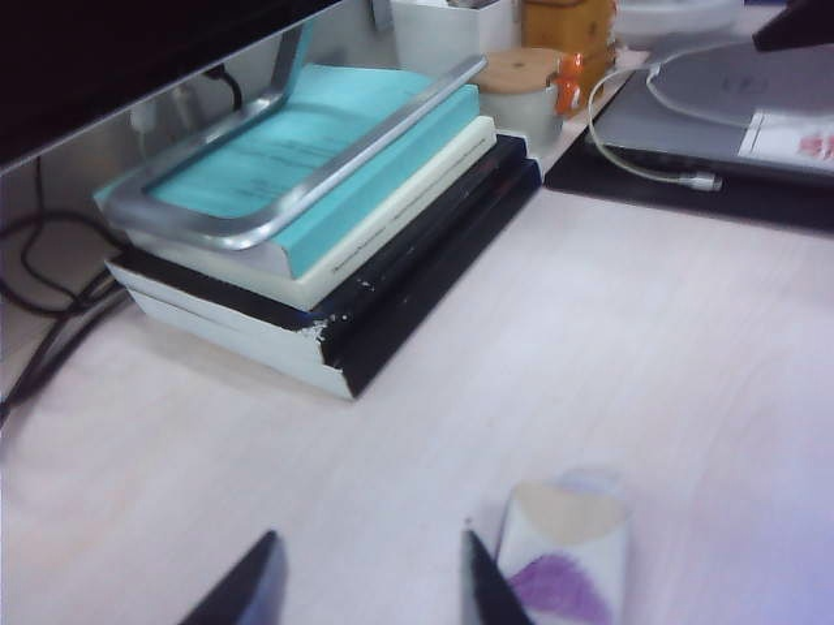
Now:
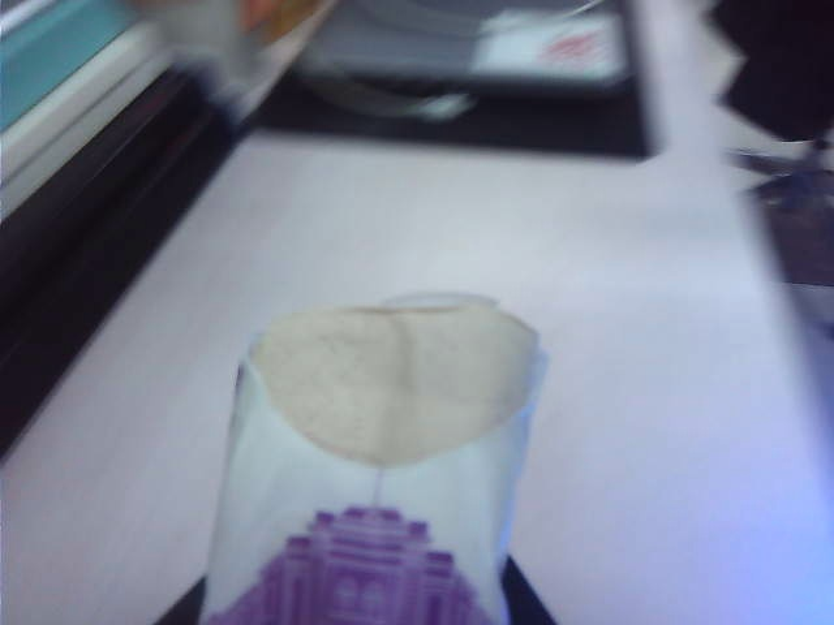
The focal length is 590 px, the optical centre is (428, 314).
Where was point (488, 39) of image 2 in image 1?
[753, 131]
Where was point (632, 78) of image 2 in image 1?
out of view
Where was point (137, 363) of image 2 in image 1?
[459, 326]
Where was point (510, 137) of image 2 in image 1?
[755, 213]
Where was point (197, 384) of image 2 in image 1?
[494, 345]
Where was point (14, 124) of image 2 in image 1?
[418, 170]
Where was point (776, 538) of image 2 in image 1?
out of view
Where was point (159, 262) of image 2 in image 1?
[475, 267]
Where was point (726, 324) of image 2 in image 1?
out of view
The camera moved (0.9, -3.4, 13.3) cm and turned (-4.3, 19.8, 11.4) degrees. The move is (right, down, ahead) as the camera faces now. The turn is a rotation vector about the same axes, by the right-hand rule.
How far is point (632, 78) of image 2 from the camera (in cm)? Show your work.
In image 1: out of view, so can't triangulate
Depth ≈ 42.9 cm
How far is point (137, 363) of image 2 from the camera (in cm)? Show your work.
In image 1: (459, 326)
Lens distortion: small
Without the rotation = (459, 326) rotated by (4.3, -19.8, -11.4) degrees = (248, 295)
Disparity in x = 248 − 137 = 111 px
Pixels from centre = 248 − 428 = -180 px
Depth = (focal length × move right − pixels from centre × move ahead) ÷ disparity = (590 × 0.9 − (-180) × 13.3) ÷ 111 = (531 − (-2394)) ÷ 111 = 2925 ÷ 111 = 26.4 cm
